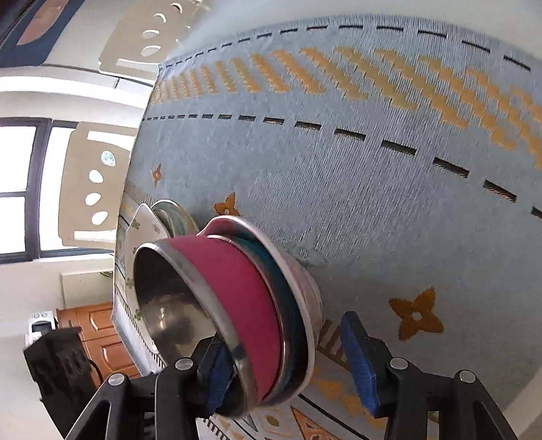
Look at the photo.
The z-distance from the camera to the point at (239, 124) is 251 millimetres.
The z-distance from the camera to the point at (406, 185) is 143 millimetres.
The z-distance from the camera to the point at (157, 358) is 369 millimetres.
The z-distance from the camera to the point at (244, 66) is 256 millimetres.
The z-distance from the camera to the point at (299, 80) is 204 millimetres.
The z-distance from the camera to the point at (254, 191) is 229 millimetres.
